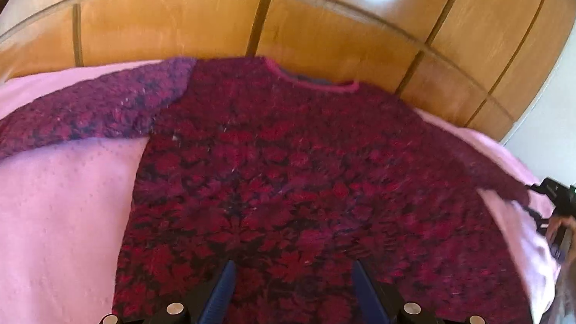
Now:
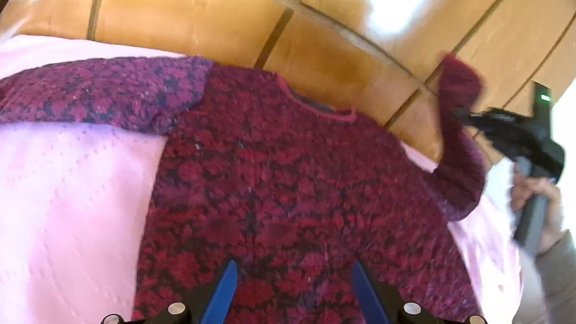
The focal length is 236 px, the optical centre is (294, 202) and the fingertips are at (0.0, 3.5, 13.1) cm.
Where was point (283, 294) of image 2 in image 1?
[275, 282]
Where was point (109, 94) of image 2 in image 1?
[90, 109]
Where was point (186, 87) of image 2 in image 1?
[167, 86]
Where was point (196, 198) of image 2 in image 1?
[173, 189]
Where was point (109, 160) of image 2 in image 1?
[96, 170]
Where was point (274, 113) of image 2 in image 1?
[263, 94]
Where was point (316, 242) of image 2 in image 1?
[314, 217]
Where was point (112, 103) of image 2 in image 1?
[92, 116]
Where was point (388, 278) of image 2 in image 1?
[407, 252]
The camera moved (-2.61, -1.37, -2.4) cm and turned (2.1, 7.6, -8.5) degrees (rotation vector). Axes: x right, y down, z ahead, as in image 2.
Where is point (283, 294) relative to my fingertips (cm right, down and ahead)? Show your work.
Match in image 1: (275, 282)
Lens distortion: small
Corrected for the turn = (275, 282) rotated by (-2.1, -7.6, 8.5) degrees = (230, 288)
Shift in x = 230 - 283 = -53 px
Pixels from centre = 230 - 294 = -64 px
Depth = (focal length · move right - pixels from centre · move ahead) / shift = (236 · (-2.61) - (-64) · (-2.4)) / (-53) = (-615.96 - 153.6) / (-53) = -769.56 / (-53) = 14.5 cm
Right of the camera ≈ -0.7 cm
Down from the camera ≈ 6.0 cm
Offset = (right, down, depth) - fingertips = (-0.7, 6.0, 14.5) - (0.0, 3.5, 13.1) = (-0.7, 2.5, 1.4) cm
If I closed now, would that point be between the fingertips? no
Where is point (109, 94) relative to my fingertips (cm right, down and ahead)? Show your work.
Match in image 1: (90, 109)
Lens distortion: too large to triangulate
Estimated depth ≈ 15.1 cm
Right of the camera ≈ -17.3 cm
Down from the camera ≈ -10.1 cm
Offset = (right, down, depth) - fingertips = (-17.3, -10.1, 15.1) - (0.0, 3.5, 13.1) = (-17.3, -13.6, 2.0) cm
If I closed now, would that point be between the fingertips? no
